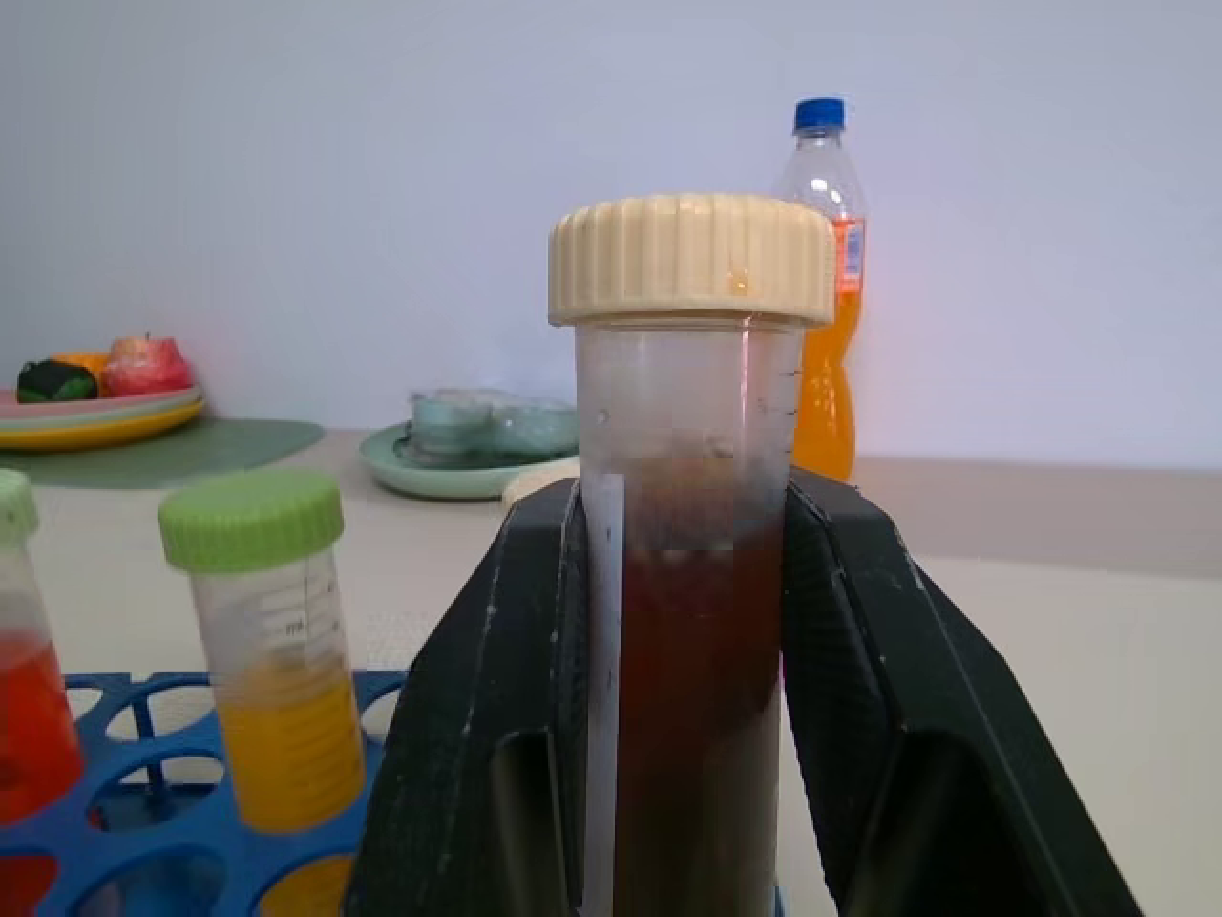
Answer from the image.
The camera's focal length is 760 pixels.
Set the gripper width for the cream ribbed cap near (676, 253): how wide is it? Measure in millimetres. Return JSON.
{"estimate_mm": 11}
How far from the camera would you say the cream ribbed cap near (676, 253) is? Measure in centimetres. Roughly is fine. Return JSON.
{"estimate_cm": 7}
